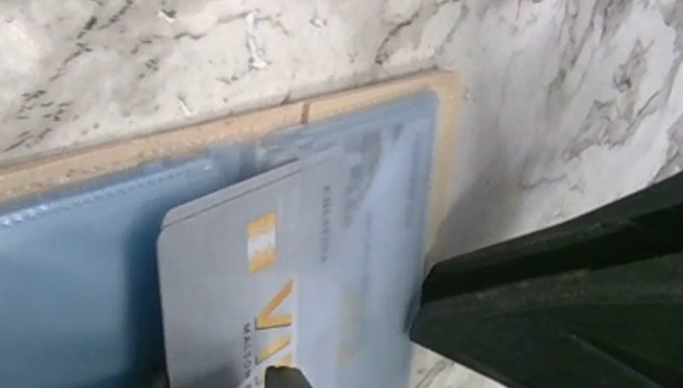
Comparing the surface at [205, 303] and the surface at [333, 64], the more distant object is the surface at [333, 64].
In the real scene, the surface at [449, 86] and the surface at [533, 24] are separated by 5 centimetres, point to point.
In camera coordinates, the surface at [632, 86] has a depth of 32 centimetres.
